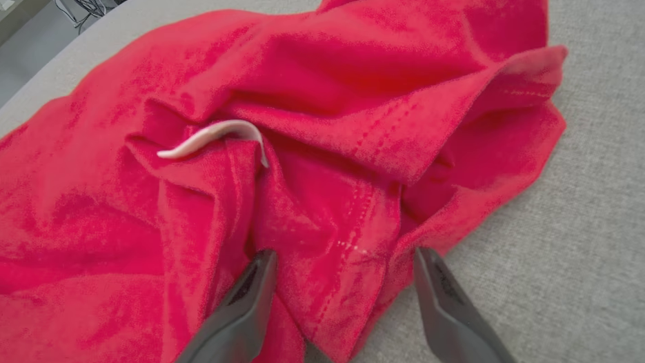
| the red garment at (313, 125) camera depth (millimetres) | 107 |
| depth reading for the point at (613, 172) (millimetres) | 113 |
